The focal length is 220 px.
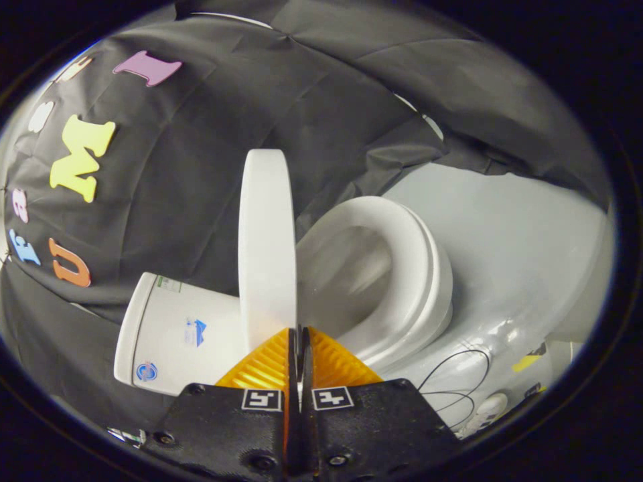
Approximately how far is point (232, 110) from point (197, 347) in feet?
3.00

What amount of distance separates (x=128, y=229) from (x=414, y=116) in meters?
1.39

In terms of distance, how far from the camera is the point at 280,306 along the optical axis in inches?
4.98

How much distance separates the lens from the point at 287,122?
2.570 feet

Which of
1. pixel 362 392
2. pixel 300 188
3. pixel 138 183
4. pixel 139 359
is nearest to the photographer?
pixel 362 392

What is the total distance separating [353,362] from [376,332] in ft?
0.59

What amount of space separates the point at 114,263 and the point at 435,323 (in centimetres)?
131.6

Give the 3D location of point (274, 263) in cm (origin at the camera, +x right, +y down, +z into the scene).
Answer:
(-2.8, 1.6, 12.8)

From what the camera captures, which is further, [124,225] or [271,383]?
[124,225]

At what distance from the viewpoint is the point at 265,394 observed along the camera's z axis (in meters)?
0.06

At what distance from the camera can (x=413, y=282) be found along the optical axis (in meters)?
0.26

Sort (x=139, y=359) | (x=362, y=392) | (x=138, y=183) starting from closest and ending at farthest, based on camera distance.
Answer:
(x=362, y=392)
(x=139, y=359)
(x=138, y=183)

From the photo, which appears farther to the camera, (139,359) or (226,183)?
(226,183)

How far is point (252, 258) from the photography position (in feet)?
0.41

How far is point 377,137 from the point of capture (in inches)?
33.78

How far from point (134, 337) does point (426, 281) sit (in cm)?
53.3

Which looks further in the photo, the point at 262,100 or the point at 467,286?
the point at 262,100

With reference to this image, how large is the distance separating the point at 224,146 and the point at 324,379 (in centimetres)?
90.6

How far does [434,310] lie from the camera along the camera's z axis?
24.4 centimetres

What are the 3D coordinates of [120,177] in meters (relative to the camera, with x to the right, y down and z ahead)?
(-0.801, -0.311, 0.539)

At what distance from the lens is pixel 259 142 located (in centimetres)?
79.0

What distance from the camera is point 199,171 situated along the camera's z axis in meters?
0.73

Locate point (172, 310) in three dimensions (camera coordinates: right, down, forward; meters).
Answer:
(-0.345, 0.190, 0.391)
